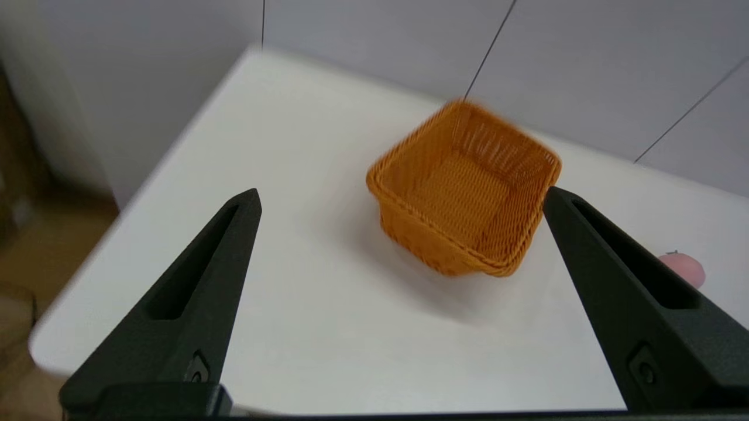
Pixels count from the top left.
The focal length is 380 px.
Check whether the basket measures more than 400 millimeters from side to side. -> no
